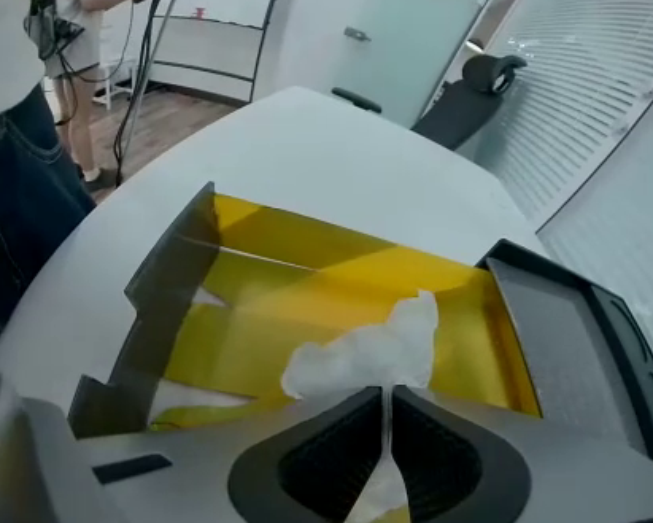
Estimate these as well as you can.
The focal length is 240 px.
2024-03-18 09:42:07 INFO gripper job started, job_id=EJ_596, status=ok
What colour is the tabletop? White
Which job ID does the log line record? EJ_596
Which sits closer to the camera, the point at (529,134) or the point at (277,244), in this frame? point at (277,244)
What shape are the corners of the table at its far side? The far corners of the table are rounded.
Which is the more distant of the point at (421,67) and the point at (221,210)? point at (421,67)
Is the separation between the point at (223,78) and the camera under 300 cm? True or false? True
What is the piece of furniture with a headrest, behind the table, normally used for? Sitting on
